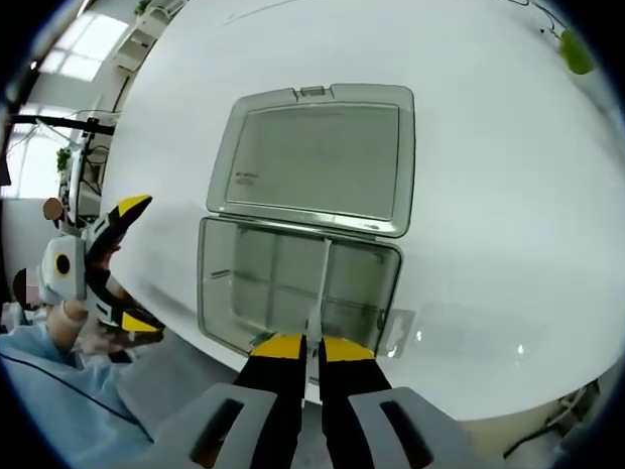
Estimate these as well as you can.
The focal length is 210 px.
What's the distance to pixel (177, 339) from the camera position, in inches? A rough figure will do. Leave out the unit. 10
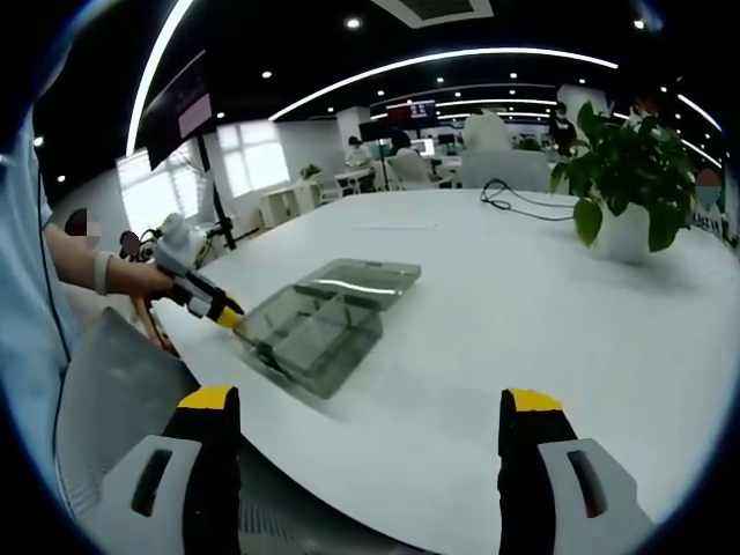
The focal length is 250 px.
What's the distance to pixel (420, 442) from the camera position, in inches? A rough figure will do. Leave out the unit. 7
